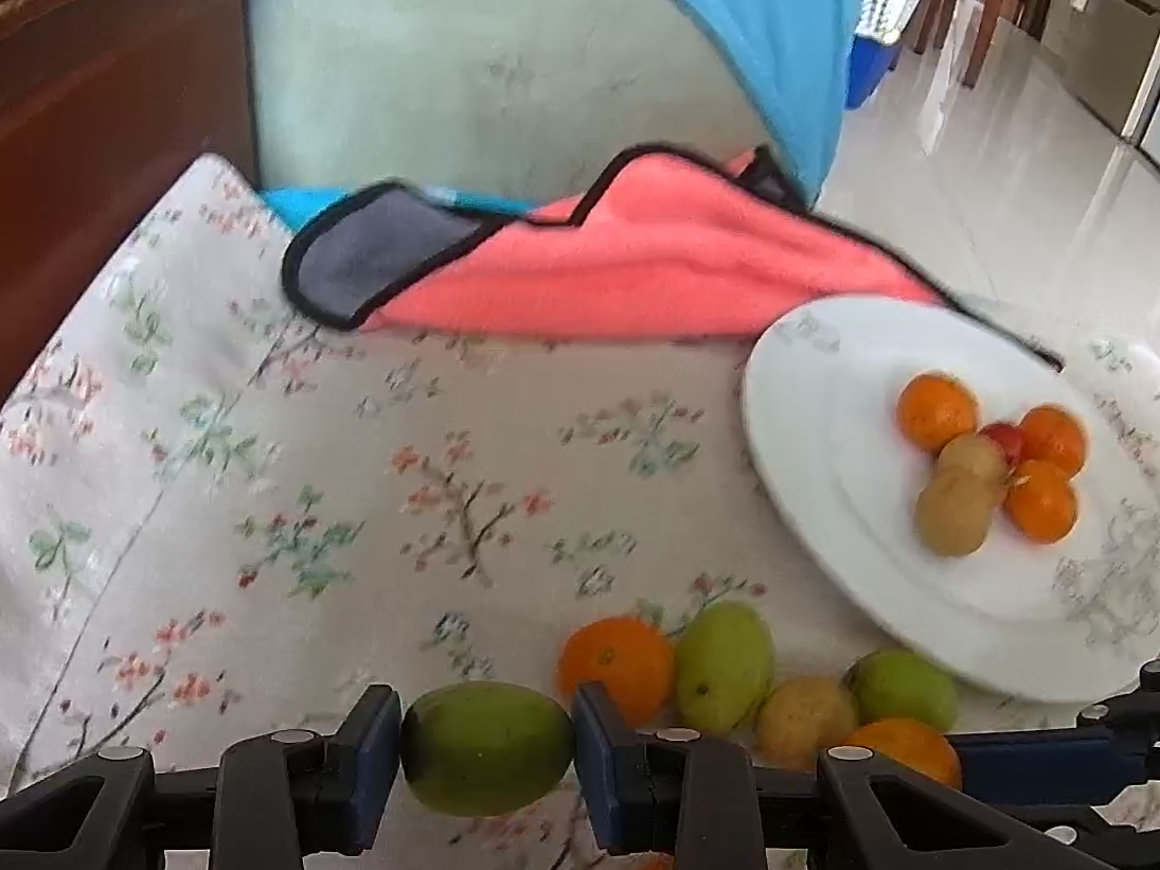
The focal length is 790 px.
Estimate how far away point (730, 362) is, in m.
0.314
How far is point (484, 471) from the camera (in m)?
0.261
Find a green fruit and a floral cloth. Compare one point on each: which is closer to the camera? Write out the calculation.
Green fruit: at (487, 748), depth ≈ 14.0 cm
Floral cloth: at (222, 513), depth ≈ 24.4 cm
Compare the depths: 14.0 < 24.4
Closer to the camera: green fruit
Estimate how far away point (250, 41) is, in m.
0.357
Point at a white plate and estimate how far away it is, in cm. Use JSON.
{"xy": [1052, 623], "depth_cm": 22.8}
